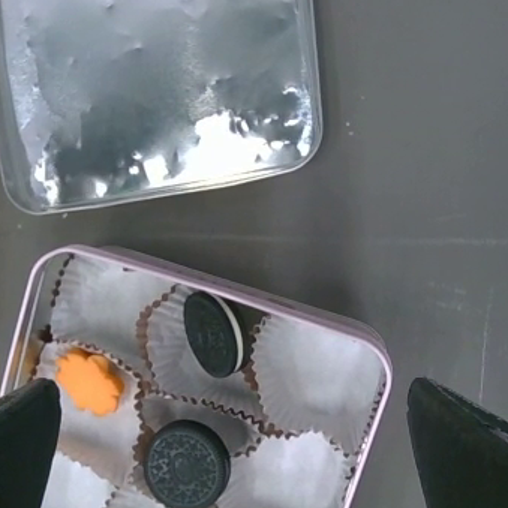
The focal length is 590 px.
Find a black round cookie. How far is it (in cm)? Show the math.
Pixel: (185, 459)
Edge pixels: (148, 447), (225, 485)
Size in the image = sqrt((225 - 148)**2 + (485 - 447)**2) = 86 px
True size ~ 4.3 cm
Distance = focal length * true size / size in the image = 590 * 4.3 / 86 = 29.5 cm
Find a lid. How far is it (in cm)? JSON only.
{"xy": [152, 72], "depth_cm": 32.5}
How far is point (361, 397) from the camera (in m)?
0.30
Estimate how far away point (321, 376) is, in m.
0.31
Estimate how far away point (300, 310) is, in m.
0.28
